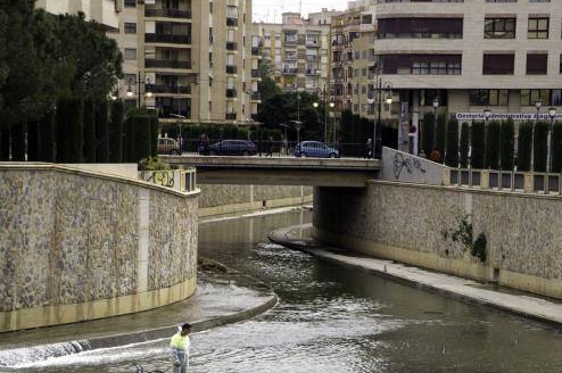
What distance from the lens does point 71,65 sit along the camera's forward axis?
45166mm

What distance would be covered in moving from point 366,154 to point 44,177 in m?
37.5

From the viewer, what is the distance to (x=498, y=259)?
46.6m

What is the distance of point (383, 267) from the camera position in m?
51.9

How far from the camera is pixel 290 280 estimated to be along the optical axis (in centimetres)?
4801

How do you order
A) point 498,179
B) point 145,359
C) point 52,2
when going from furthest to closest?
1. point 52,2
2. point 498,179
3. point 145,359

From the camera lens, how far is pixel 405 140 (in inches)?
2846

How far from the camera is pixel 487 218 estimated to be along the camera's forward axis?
4773cm

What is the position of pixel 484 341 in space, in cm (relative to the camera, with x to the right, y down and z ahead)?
(689, 527, 3314)

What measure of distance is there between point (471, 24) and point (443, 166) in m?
20.7

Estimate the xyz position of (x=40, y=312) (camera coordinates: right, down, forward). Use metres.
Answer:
(-7.44, 3.89, 30.52)

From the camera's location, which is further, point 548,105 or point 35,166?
point 548,105

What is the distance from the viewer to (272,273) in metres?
50.4

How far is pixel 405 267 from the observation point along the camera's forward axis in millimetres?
52549

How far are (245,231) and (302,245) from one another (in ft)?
35.2

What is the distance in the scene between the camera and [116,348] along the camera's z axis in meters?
28.8

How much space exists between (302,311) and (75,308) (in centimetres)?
1009

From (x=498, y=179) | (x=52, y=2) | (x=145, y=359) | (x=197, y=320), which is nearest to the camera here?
(x=145, y=359)

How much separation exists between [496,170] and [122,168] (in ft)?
70.3

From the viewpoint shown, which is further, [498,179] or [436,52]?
[436,52]

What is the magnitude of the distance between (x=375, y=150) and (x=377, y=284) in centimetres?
2029

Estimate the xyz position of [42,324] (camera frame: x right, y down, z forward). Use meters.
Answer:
(-7.38, 4.28, 30.55)

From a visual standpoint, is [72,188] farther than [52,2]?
No
